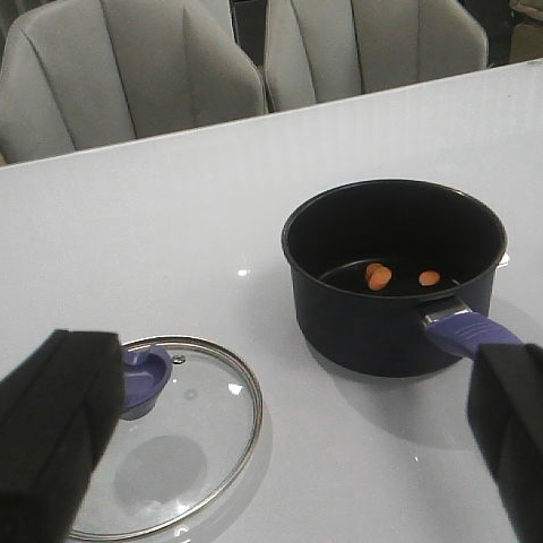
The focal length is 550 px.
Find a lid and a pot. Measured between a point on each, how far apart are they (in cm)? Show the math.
Lid: pixel (172, 458), depth ≈ 38.1 cm
Pot: pixel (406, 328), depth ≈ 37.6 cm
Gap across the image ≈ 18.3 cm
Depth gap = 38.1 − 37.6 = 0.5 cm
Distance = √(gap across the image² + depth gap²) = √(18.3² + 0.5²) = 18.3 cm
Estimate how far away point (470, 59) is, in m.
1.156
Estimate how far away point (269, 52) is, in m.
1.085
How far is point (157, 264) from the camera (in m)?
0.576
